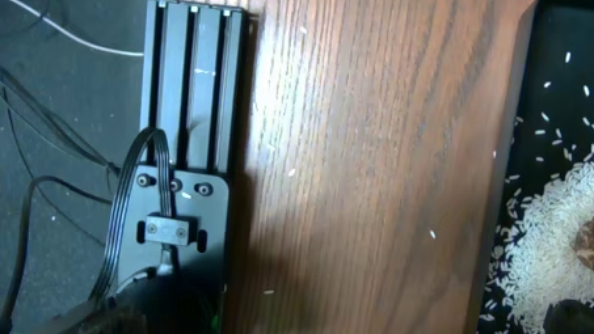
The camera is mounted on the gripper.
The range from the camera to the spot at (144,274) is 28.7 centimeters.
The 3D distance between the spot at (327,223) and the spot at (365,161) comes to 5.1 centimeters.
In camera coordinates, the spot at (247,93) has a depth of 28.8 centimeters.
As far as I can tell, the spot at (321,91) is 28.1 centimeters from the camera.
In this image, the depth of the spot at (365,161) is roughly 28.6 centimeters.
In this image, the depth of the spot at (11,50) is roughly 30.6 centimeters.
The vector from the spot at (321,91) to the spot at (247,93) has a length of 4.9 centimeters.
